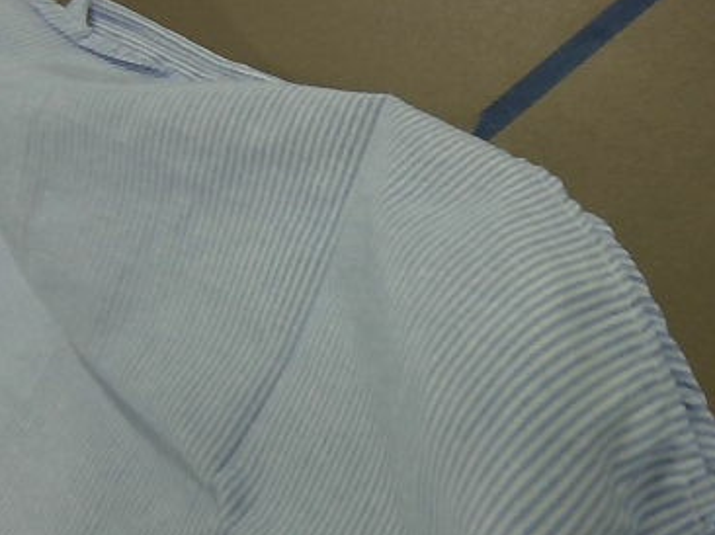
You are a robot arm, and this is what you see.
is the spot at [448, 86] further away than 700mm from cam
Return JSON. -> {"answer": false}
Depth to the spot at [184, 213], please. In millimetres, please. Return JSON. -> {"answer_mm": 257}
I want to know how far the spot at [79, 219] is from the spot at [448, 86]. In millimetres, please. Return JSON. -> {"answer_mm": 126}
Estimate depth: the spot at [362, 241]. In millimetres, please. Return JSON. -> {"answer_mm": 223}
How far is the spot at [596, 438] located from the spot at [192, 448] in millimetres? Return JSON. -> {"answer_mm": 118}
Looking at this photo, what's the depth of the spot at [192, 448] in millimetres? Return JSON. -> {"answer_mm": 242}
